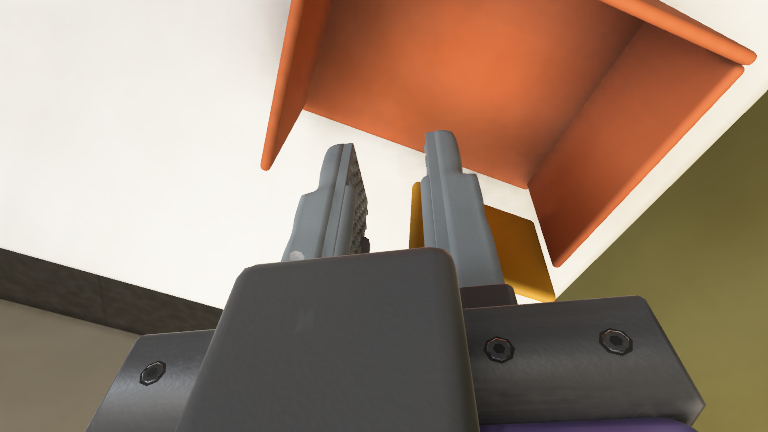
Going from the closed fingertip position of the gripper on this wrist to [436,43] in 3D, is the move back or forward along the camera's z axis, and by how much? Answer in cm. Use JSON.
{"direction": "forward", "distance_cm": 2.3}

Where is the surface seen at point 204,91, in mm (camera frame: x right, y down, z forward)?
(-91, -63, 209)

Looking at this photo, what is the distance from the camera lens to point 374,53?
0.609 feet

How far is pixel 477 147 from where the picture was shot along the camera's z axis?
0.211 meters

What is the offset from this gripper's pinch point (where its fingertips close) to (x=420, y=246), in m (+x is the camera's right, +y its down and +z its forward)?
(0.010, 0.030, 0.002)

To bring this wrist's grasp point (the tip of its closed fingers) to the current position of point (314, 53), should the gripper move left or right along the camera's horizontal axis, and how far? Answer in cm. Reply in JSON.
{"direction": "left", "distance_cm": 3.3}

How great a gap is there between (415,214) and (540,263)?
5.8 cm

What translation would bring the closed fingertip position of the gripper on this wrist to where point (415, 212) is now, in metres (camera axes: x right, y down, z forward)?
(0.009, 0.016, 0.018)

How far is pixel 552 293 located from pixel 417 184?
0.242ft

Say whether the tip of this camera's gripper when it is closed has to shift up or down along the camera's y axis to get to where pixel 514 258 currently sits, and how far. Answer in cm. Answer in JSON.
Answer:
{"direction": "down", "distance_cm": 3.6}

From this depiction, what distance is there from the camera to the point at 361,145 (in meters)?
0.221

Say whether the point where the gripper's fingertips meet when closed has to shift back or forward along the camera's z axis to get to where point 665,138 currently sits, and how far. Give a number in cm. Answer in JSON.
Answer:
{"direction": "back", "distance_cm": 2.1}

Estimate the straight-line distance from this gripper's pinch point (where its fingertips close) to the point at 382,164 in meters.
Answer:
0.071

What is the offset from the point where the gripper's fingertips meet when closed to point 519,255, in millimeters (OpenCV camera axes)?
(54, 35, 20)

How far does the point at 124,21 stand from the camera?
19.0 centimetres

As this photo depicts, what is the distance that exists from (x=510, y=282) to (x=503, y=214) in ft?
0.143

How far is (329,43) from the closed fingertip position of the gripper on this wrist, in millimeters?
71

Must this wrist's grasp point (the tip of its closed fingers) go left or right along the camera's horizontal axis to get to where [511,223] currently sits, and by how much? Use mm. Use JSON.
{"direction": "right", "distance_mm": 56}

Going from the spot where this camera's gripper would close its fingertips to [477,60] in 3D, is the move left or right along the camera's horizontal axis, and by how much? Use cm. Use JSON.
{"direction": "right", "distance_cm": 3.8}

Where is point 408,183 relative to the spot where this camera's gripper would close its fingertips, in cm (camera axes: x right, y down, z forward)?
(1.0, -0.1, 7.7)
